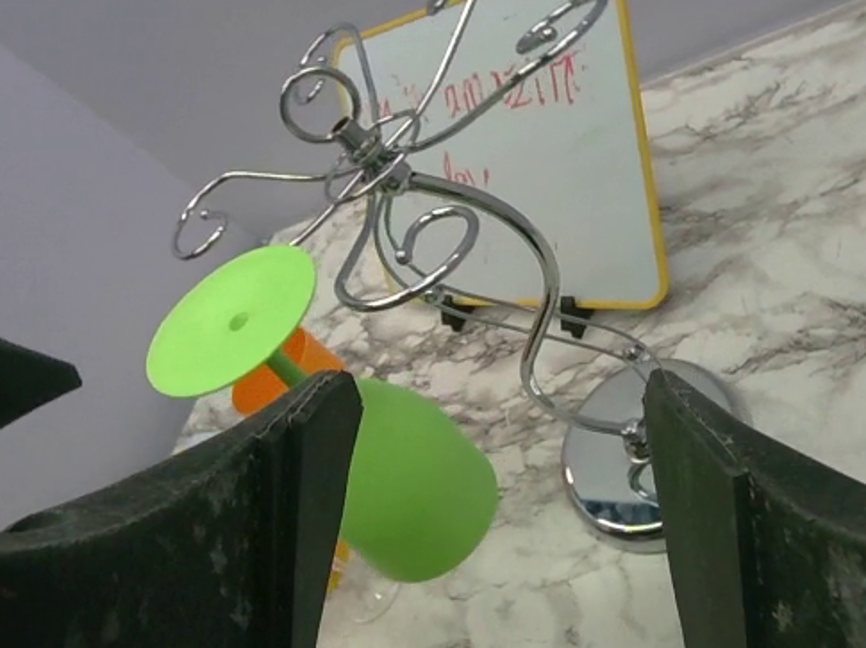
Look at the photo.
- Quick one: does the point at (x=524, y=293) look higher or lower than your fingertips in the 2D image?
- In the 2D image, the point at (x=524, y=293) appears higher than the fingertips.
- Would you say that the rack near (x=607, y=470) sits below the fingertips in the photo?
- Yes.
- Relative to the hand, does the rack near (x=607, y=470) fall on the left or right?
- Easy: right.
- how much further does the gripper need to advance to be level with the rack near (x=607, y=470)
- 152 mm ahead.
